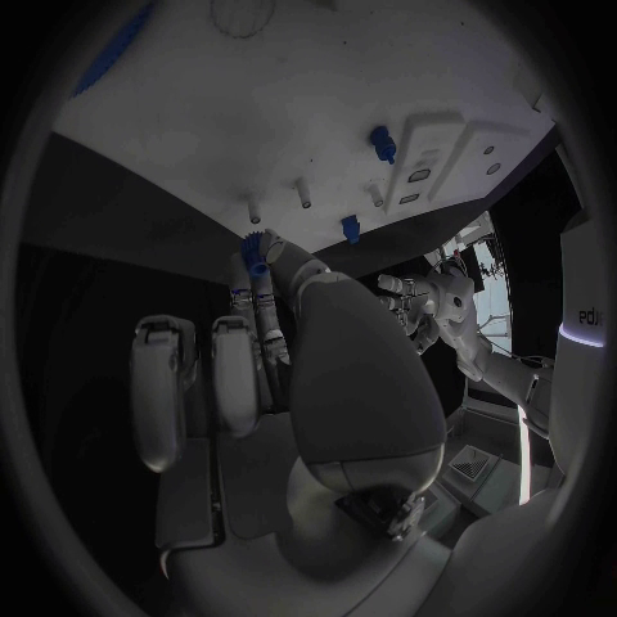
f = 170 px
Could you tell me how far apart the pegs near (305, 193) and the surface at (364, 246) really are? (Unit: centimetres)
approx. 22.5 cm
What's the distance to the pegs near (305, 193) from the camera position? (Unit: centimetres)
approx. 12.0 cm
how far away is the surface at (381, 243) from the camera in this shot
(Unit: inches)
approx. 12.7 in
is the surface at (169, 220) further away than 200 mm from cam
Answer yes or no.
no
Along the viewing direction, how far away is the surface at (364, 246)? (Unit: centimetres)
approx. 31.2 cm
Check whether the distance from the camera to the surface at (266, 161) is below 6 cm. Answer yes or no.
no
